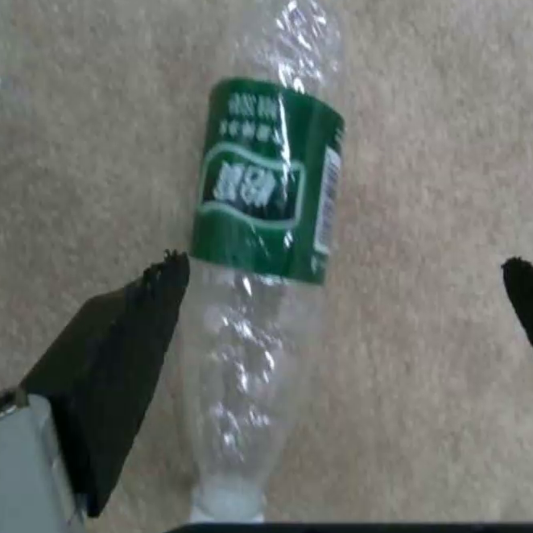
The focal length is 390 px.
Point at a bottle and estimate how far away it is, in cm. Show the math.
Position in the image: (251, 317)
Edge pixels: (190, 249), (326, 265)
Span in the image = √((326 − 190)² + (265 − 249)²) = 137 px
Real span ≈ 5.9 cm
Depth = focal length × real span ÷ span in the image = 390 × 5.9 ÷ 137 = 16.8 cm
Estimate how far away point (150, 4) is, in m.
0.20
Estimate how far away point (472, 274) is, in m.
0.28
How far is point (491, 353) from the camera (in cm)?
28.3
